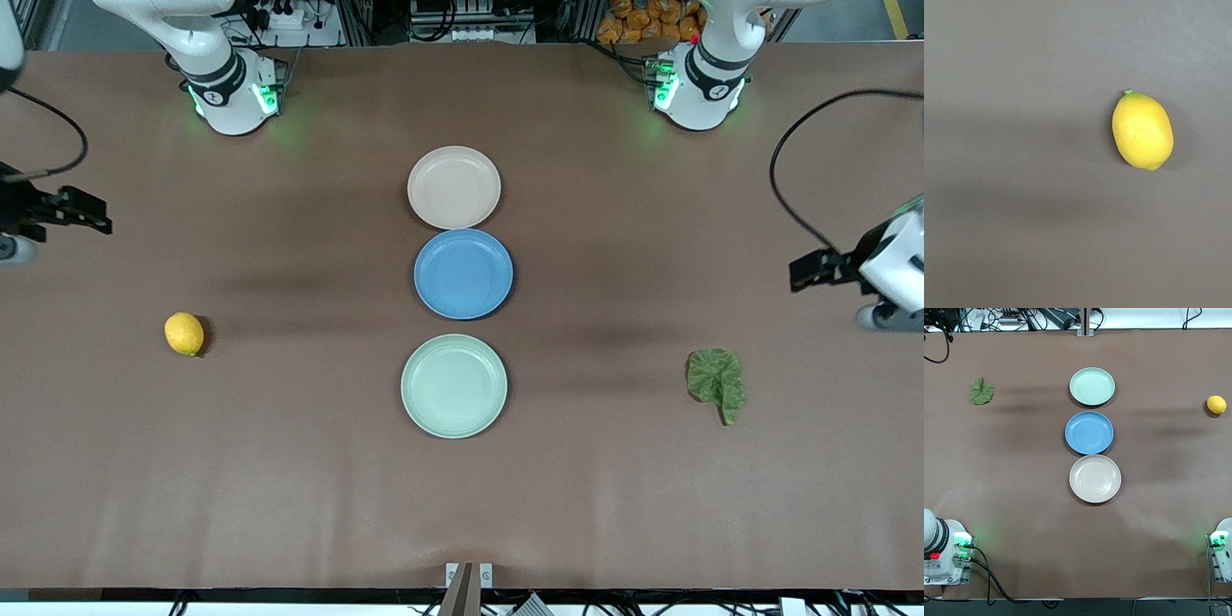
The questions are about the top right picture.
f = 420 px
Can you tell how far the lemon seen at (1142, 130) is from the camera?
About 0.435 m.

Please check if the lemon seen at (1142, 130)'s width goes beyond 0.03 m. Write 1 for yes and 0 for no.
1

